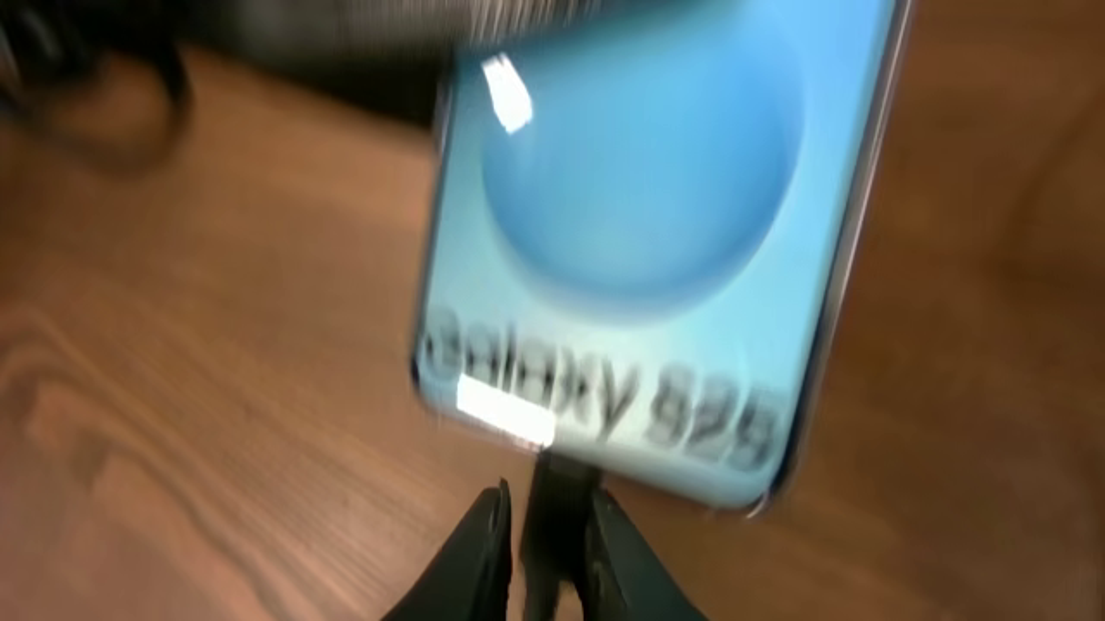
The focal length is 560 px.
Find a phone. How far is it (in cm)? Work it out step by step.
Position in the image: (662, 131)
Edge pixels: (440, 168), (847, 262)
Size in the image = sqrt((847 - 440)^2 + (262 - 168)^2) = 418 px
Actual size: about 6.8 cm
Distance = focal length * actual size / size in the image = 560 * 6.8 / 418 = 9.1 cm
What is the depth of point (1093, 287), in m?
0.214
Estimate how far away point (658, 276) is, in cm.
8.7
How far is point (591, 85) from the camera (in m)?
0.087
